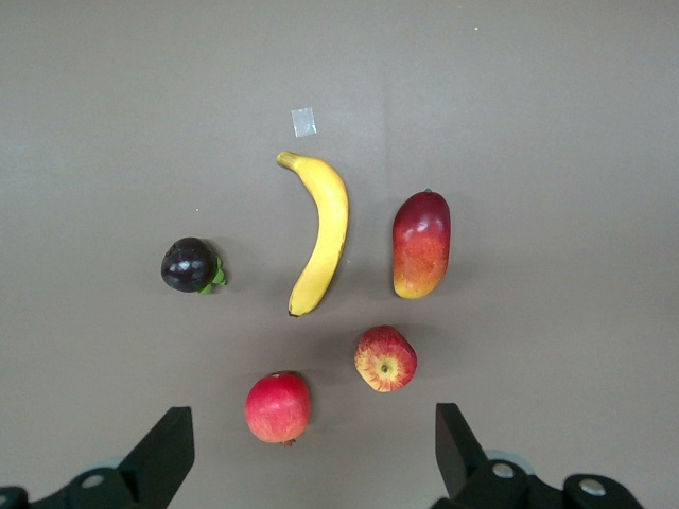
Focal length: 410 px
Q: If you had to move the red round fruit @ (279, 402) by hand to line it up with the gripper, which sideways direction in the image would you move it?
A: right
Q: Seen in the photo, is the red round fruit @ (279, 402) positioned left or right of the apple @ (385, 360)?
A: left
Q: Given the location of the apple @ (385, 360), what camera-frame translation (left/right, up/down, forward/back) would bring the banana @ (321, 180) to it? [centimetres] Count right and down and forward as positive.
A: 7.0, 19.6, 0.2
